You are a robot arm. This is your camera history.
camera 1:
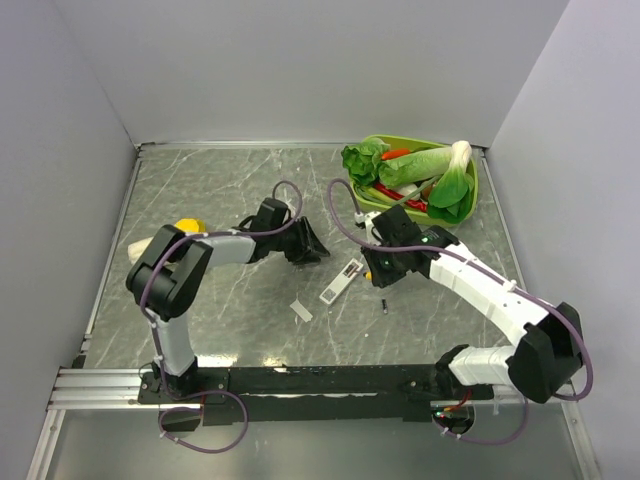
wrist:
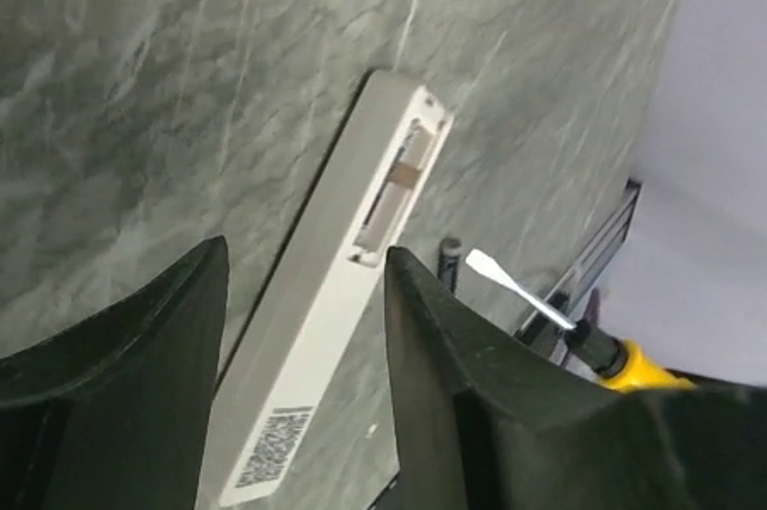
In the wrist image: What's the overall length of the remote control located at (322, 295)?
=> 14.4 cm
